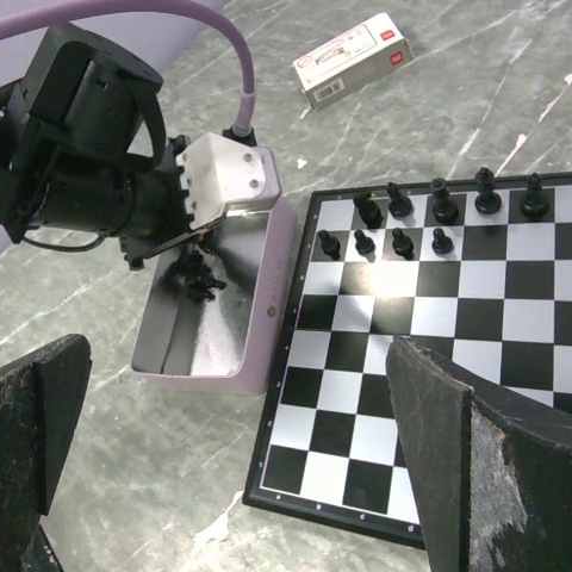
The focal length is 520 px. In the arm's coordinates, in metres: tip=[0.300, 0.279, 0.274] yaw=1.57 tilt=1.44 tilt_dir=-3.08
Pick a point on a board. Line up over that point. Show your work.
Board: pixel (554, 304)
Where the gripper would land: (412, 495)
Gap right in the image ≈ 0.118 m
Gap up in the image ≈ 0.111 m
Image right, in the arm's axes = (cos(yaw), sin(yaw)) = (cos(1.57), sin(1.57)) = (0.001, 1.000)
Image up, in the arm's axes = (-sin(yaw), cos(yaw)) = (-1.000, 0.001)
Move = gap right × image right + gap up × image up = 0.118 × (0.001, 1.000) + 0.111 × (-1.000, 0.001) = (-0.111, 0.118) m
New position = tip + move = (0.300, 0.279) + (-0.111, 0.118) = (0.189, 0.397) m
Distance to move = √((-0.111)² + 0.118²) = 0.162 m
Lined up already (within 0.02 m)? 0.162 ≥ 0.02, so no
